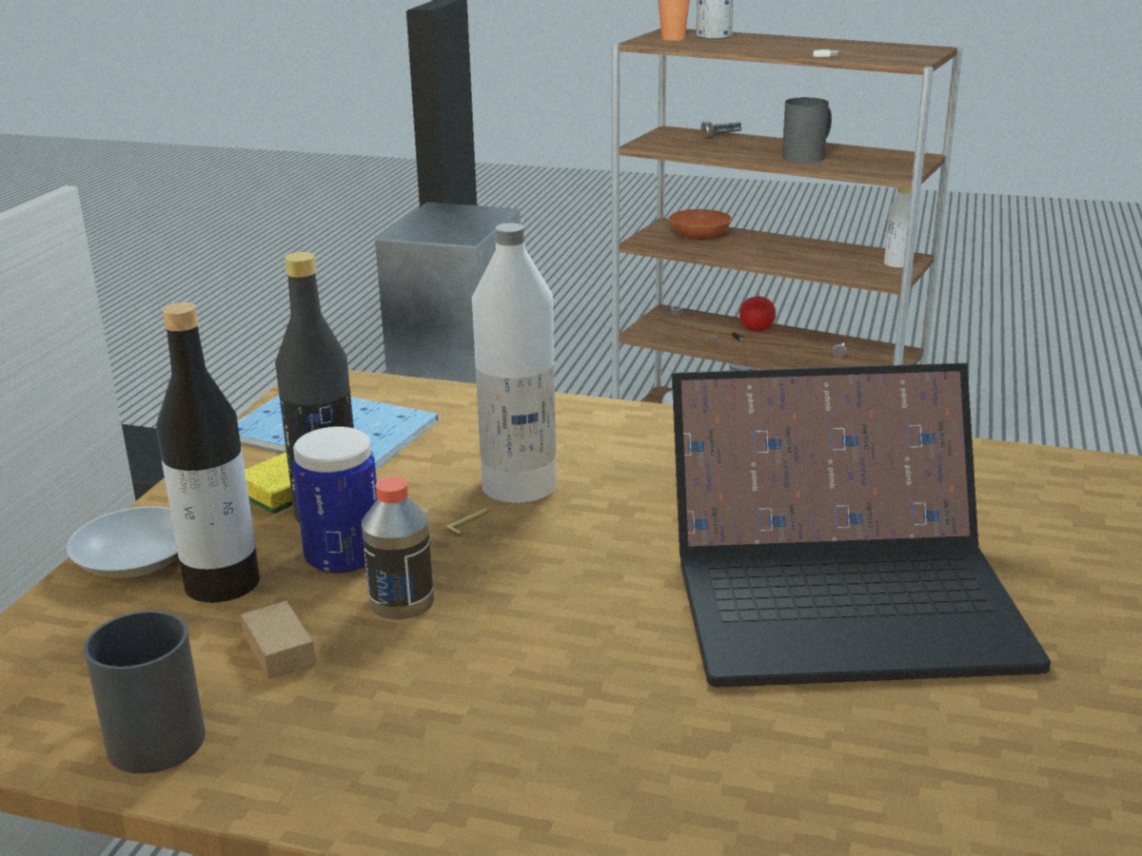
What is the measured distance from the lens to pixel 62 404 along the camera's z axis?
1.863m

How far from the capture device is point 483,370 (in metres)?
1.423

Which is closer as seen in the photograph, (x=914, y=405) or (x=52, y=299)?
(x=914, y=405)

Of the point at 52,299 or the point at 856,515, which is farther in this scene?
the point at 52,299

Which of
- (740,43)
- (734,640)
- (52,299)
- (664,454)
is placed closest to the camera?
(734,640)

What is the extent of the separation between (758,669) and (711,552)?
0.199 metres

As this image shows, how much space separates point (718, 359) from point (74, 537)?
1.659 meters

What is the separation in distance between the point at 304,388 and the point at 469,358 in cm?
185.0

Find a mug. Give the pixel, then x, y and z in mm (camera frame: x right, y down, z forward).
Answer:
(147, 694), at (-341, 215, 1044)

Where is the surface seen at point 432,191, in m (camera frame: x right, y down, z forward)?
(-0.393, -0.671, 3.684)

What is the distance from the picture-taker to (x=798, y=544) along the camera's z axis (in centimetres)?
135.2

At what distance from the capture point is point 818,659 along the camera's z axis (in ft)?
3.882

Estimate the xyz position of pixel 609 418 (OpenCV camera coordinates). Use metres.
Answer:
(0.050, -0.013, 1.676)

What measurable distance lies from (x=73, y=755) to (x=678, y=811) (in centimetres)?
51.1

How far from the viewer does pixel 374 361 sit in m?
3.882

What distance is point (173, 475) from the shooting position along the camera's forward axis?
1.246m

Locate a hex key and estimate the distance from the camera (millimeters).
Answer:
[463, 521], 1435 millimeters

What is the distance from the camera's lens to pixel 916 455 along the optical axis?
1.363 m

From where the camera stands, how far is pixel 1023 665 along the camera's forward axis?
117.2cm
